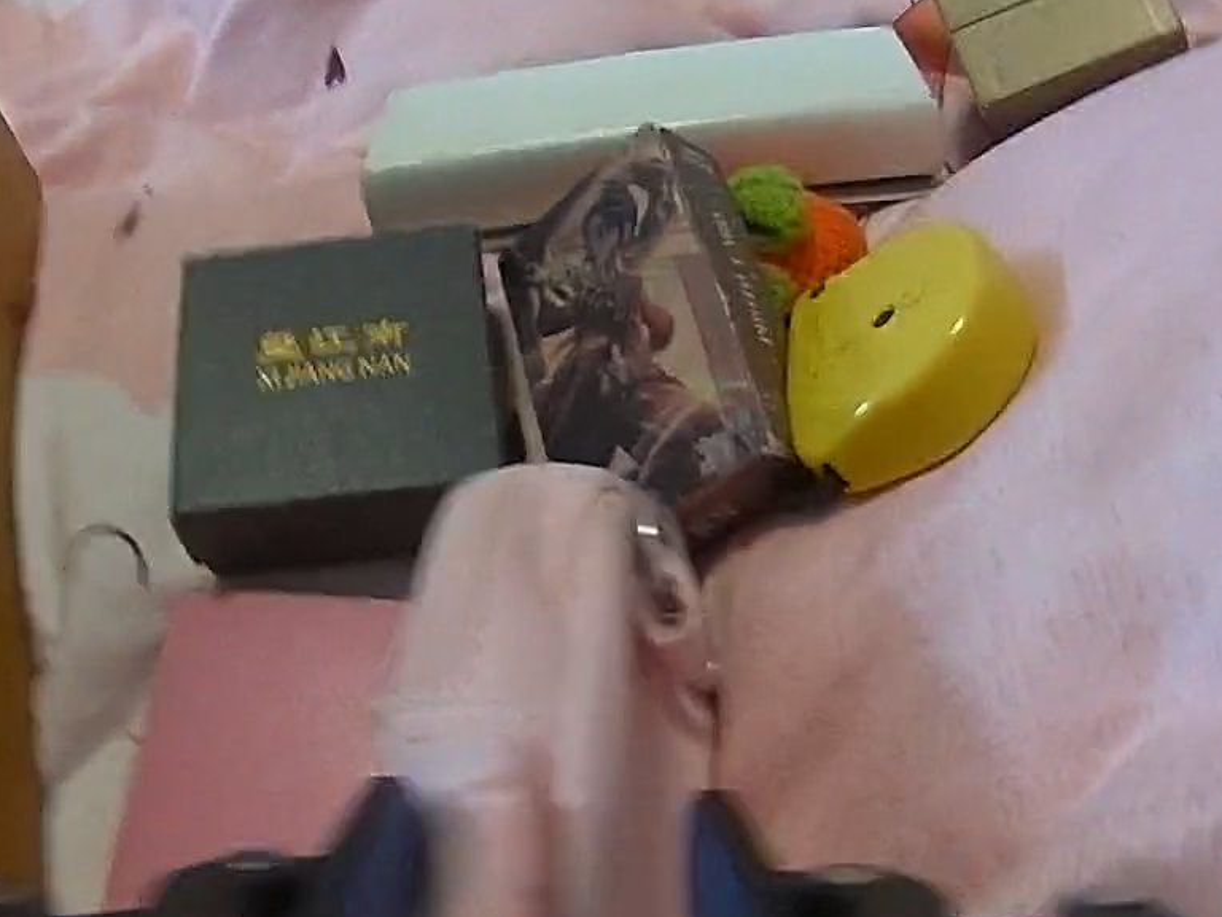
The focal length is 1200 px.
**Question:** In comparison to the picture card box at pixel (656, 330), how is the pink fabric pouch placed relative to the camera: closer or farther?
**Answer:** closer

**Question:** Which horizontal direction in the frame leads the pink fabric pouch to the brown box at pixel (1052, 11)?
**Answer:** right

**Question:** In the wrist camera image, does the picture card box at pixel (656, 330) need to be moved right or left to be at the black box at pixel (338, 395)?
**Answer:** left

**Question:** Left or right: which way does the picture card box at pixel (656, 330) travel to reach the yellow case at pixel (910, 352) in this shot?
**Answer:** right

